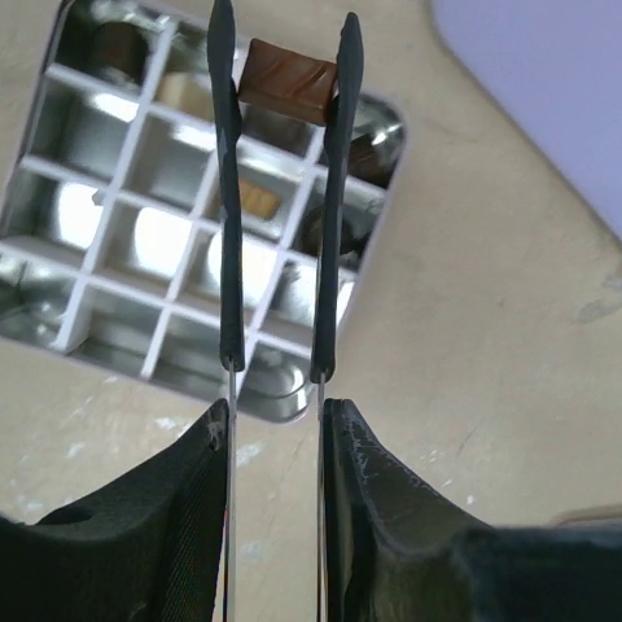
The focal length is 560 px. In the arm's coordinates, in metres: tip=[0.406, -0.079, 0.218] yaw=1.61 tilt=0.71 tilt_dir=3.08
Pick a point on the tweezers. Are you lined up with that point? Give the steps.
Tweezers: pixel (324, 340)
Going straight down, the gripper lands at: (278, 328)
Gap right in the picture ≈ 0.009 m
Gap up in the picture ≈ 0.019 m, ignoring height (the point only appears below the landing spot because of the viewpoint)
Picture right, in the arm's axes = (cos(yaw), sin(yaw)) = (cos(1.61), sin(1.61)) = (-0.039, 0.999)
Picture up, in the arm's axes = (-sin(yaw), cos(yaw)) = (-0.999, -0.039)
Move = gap right · picture right + gap up · picture up = 0.009 · (-0.039, 0.999) + 0.019 · (-0.999, -0.039) = (-0.019, 0.008) m
Goal = tip + move = (0.406, -0.079) + (-0.019, 0.008) = (0.387, -0.071) m
Distance to move = √((-0.019)² + 0.008²) = 0.021 m
Lined up (within 0.02 m)? 0.021 ≥ 0.02, so no
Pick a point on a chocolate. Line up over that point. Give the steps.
Chocolate: pixel (285, 84)
Going straight down, the gripper lands at: (278, 328)
Gap right in the picture ≈ -0.002 m
Gap up in the picture ≈ 0.088 m
Picture right, in the arm's axes = (cos(yaw), sin(yaw)) = (cos(1.61), sin(1.61)) = (-0.039, 0.999)
Picture up, in the arm's axes = (-sin(yaw), cos(yaw)) = (-0.999, -0.039)
Move = gap right · picture right + gap up · picture up = -0.002 · (-0.039, 0.999) + 0.088 · (-0.999, -0.039) = (-0.088, -0.005) m
Goal = tip + move = (0.406, -0.079) + (-0.088, -0.005) = (0.318, -0.084) m
Distance to move = √((-0.088)² + (-0.005)²) = 0.088 m
Lined up to begin with (within 0.02 m)? 0.088 ≥ 0.02, so no
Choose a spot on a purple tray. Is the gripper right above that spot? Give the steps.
Purple tray: pixel (621, 77)
Going straight down, the gripper lands at: (278, 328)
Gap right in the picture ≈ 0.210 m
Gap up in the picture ≈ 0.149 m
Picture right, in the arm's axes = (cos(yaw), sin(yaw)) = (cos(1.61), sin(1.61)) = (-0.039, 0.999)
Picture up, in the arm's axes = (-sin(yaw), cos(yaw)) = (-0.999, -0.039)
Move = gap right · picture right + gap up · picture up = 0.210 · (-0.039, 0.999) + 0.149 · (-0.999, -0.039) = (-0.157, 0.204) m
Goal = tip + move = (0.406, -0.079) + (-0.157, 0.204) = (0.249, 0.125) m
Distance to move = √((-0.157)² + 0.204²) = 0.257 m
Lined up (within 0.02 m)? 0.257 ≥ 0.02, so no
